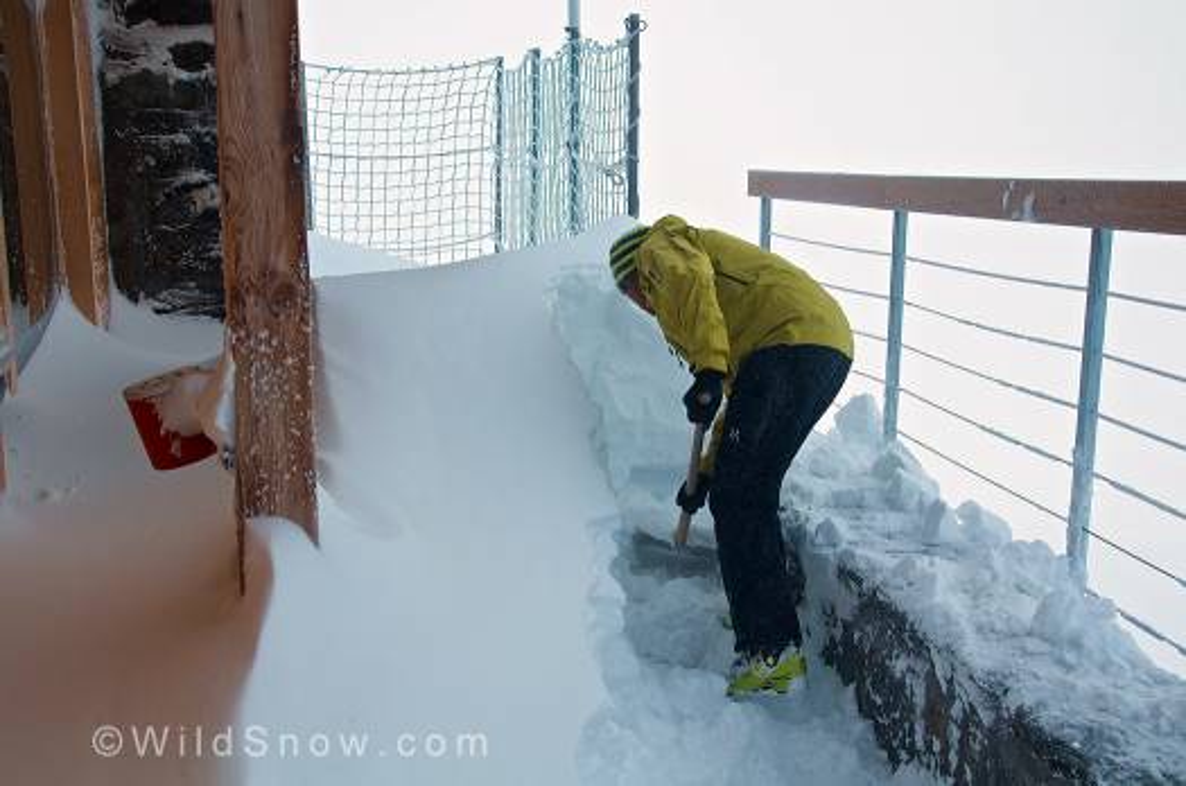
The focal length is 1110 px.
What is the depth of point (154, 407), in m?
2.807
